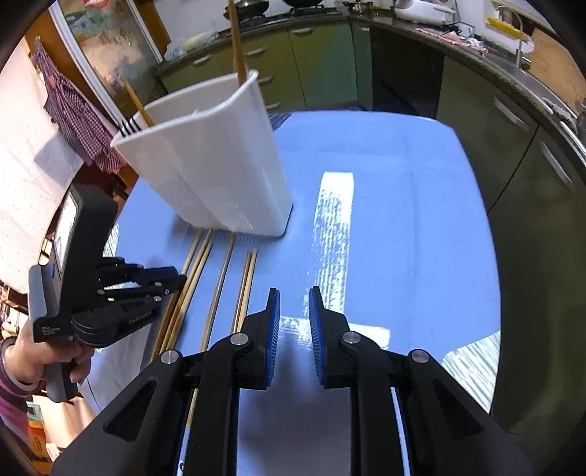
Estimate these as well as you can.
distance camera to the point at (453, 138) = 26.2 centimeters.
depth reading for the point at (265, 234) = 24.2 centimeters.
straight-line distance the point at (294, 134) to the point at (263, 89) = 129.9 centimeters.
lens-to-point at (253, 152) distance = 14.7 centimeters.
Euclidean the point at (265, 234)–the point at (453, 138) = 32.6 centimeters.
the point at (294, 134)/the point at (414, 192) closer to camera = The point at (414, 192).
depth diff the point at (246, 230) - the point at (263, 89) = -103.4 centimeters.
